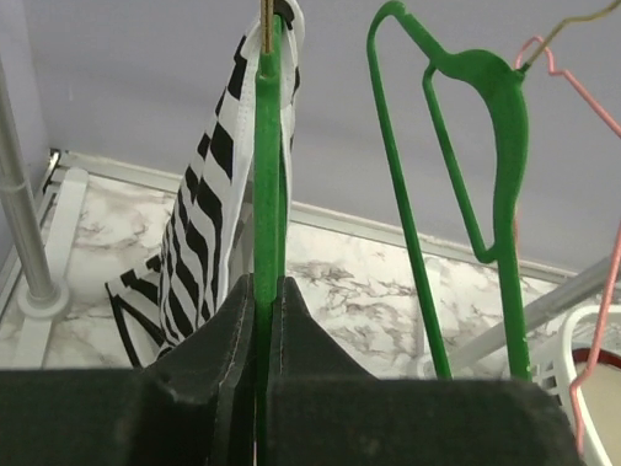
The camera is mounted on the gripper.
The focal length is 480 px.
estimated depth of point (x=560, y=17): 19 inches
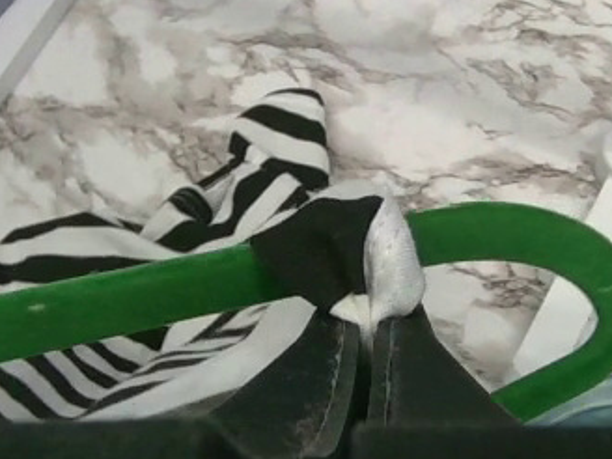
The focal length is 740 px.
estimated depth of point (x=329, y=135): 22 inches
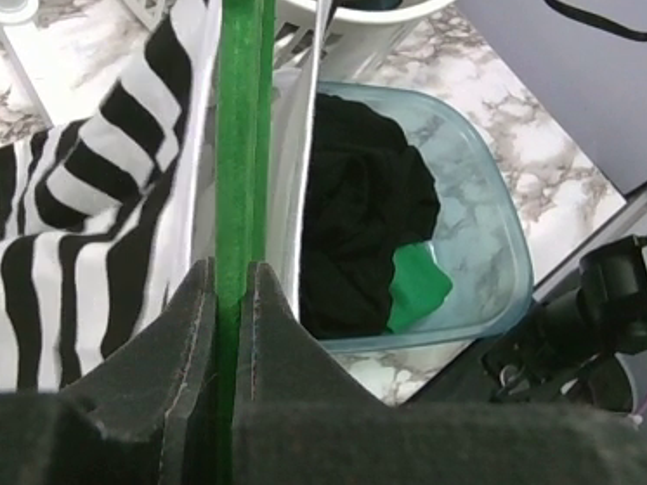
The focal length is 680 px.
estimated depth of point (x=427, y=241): 27 inches
